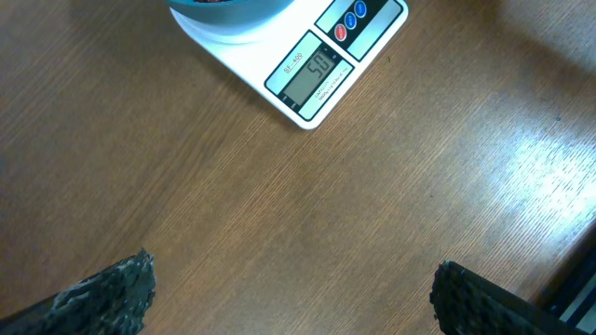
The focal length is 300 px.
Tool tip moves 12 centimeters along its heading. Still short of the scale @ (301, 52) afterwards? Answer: yep
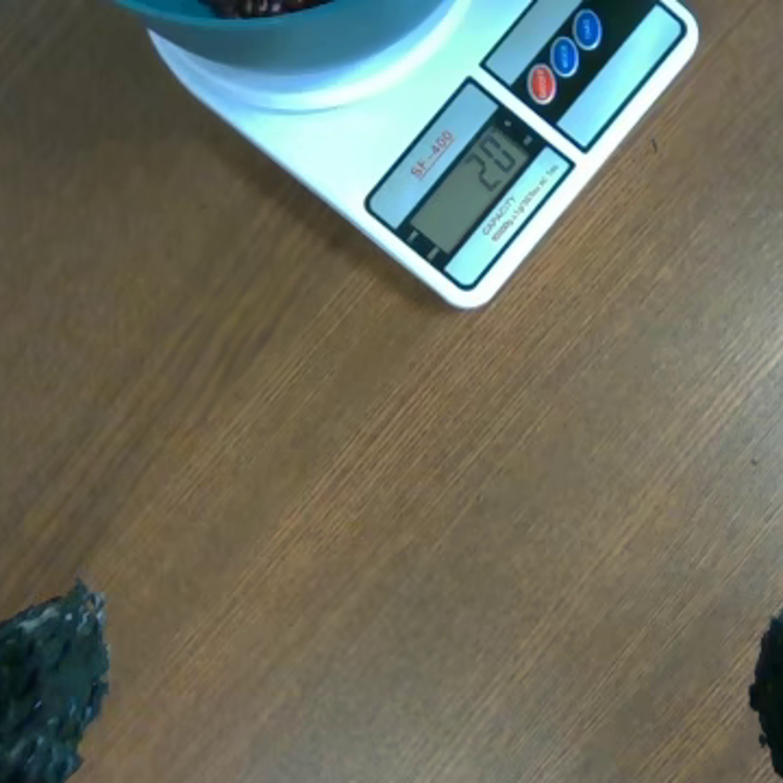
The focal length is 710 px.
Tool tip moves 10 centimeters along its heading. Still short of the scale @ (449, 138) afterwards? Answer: yep
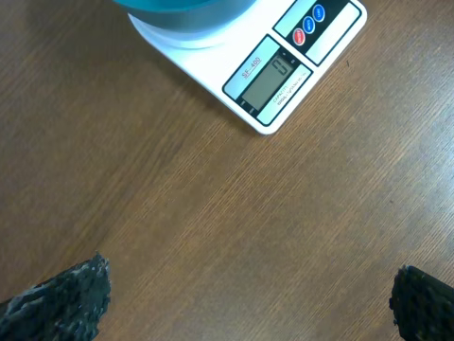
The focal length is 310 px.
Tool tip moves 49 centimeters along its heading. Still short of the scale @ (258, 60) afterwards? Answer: nope
